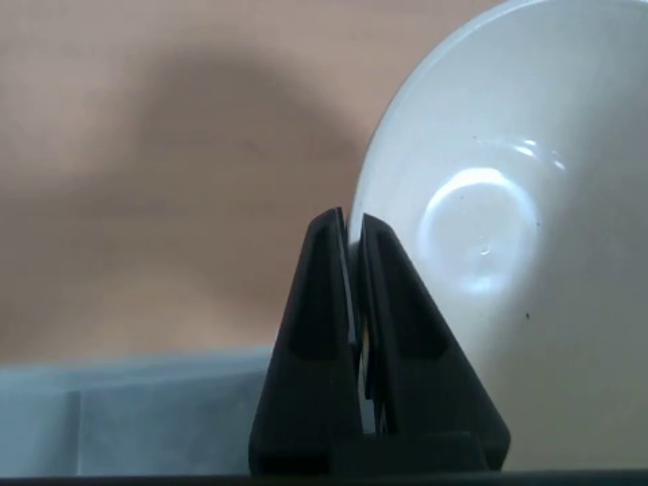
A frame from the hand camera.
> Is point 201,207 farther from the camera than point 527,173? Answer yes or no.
Yes
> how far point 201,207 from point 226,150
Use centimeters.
The distance of point 201,207 from point 226,150 is about 3.5 centimeters.
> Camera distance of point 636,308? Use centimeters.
The range from the camera to point 636,308 is 15.5 centimeters.
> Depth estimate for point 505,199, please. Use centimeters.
The camera depth at point 505,199 is 16.8 centimeters.
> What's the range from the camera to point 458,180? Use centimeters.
Looking through the camera, point 458,180 is about 16.4 centimeters away.
